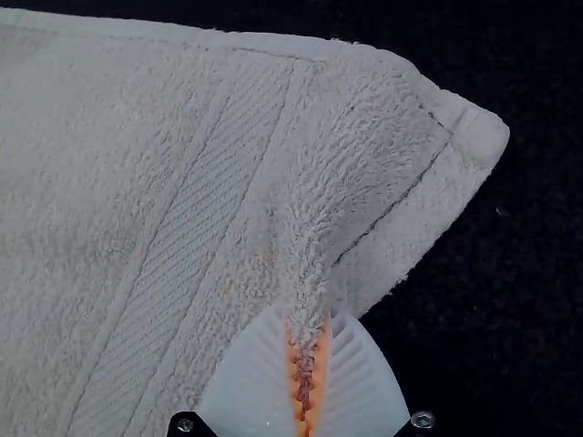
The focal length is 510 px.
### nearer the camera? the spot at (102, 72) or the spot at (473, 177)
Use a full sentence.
Between the spot at (102, 72) and the spot at (473, 177), the one closer to the camera is the spot at (473, 177).

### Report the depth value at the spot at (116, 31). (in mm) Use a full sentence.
The spot at (116, 31) appears at a camera distance of 171 millimetres.

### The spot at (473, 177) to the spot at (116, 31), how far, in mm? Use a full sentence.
The actual distance between the spot at (473, 177) and the spot at (116, 31) is close to 142 millimetres.

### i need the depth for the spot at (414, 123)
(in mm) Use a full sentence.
The spot at (414, 123) appears at a camera distance of 121 millimetres.

